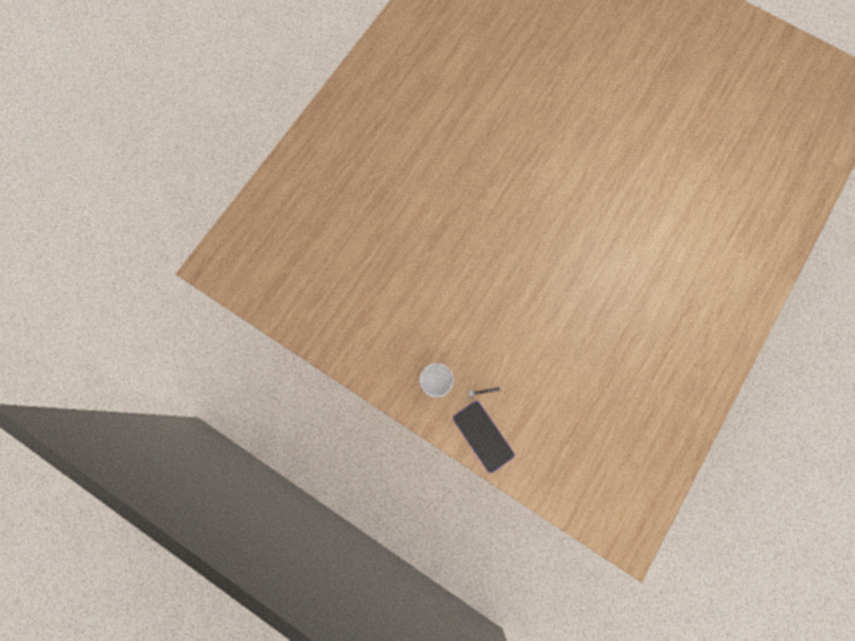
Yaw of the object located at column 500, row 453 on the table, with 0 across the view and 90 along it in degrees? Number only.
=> 56
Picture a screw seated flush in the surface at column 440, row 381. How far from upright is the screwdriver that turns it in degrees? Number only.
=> 0
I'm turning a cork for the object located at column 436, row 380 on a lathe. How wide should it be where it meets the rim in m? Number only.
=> 0.066
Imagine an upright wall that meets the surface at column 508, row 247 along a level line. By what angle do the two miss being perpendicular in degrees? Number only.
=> 0
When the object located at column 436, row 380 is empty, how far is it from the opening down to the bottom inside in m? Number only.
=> 0.026
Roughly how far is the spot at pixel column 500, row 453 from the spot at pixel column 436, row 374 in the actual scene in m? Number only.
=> 0.210
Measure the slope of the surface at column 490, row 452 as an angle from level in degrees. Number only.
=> 0
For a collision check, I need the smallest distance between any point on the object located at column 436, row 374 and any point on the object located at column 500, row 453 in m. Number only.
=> 0.045
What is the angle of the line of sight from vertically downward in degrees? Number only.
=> 12
